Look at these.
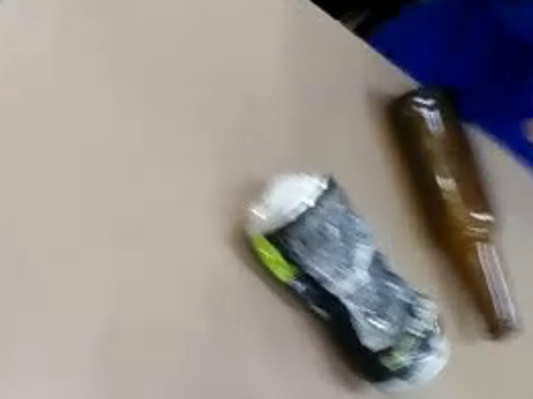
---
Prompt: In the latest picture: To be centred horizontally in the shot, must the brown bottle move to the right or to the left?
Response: left

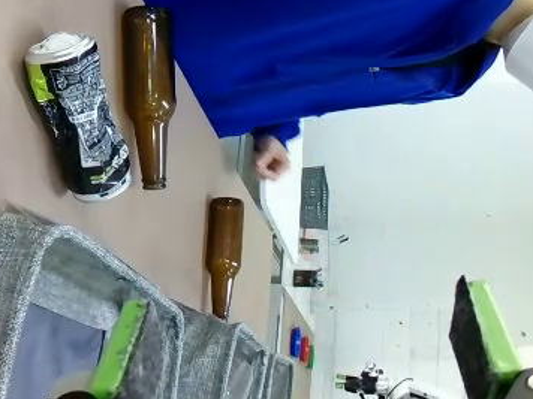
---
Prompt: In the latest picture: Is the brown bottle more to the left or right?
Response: left

